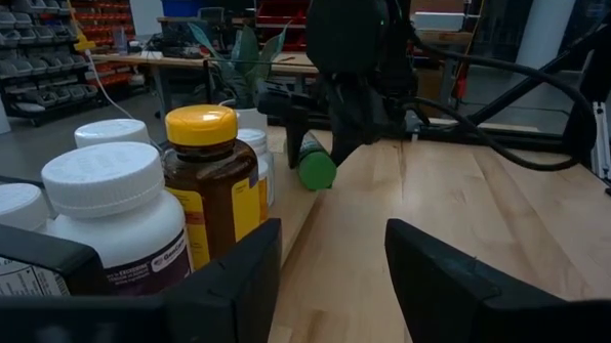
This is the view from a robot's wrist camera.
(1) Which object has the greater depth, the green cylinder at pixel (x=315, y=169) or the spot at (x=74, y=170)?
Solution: The green cylinder at pixel (x=315, y=169)
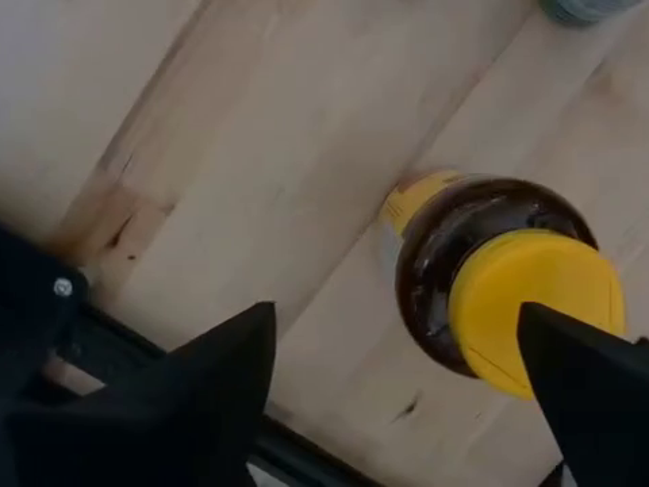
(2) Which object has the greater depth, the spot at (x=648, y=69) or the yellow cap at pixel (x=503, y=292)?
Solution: The spot at (x=648, y=69)
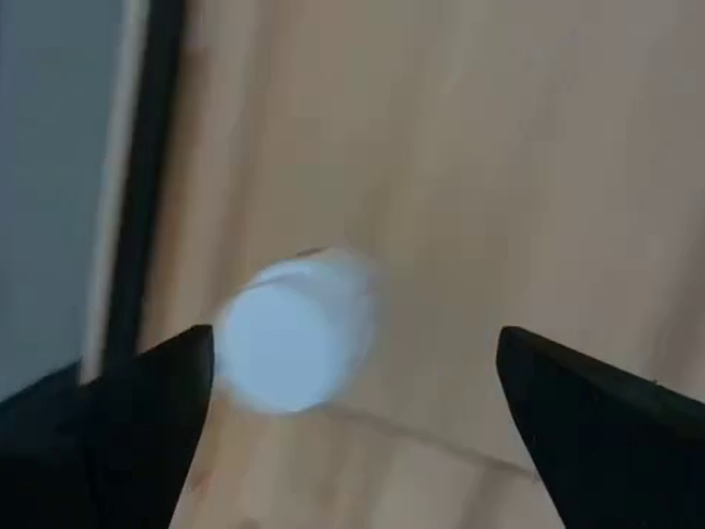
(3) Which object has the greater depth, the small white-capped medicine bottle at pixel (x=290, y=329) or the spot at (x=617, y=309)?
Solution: The spot at (x=617, y=309)
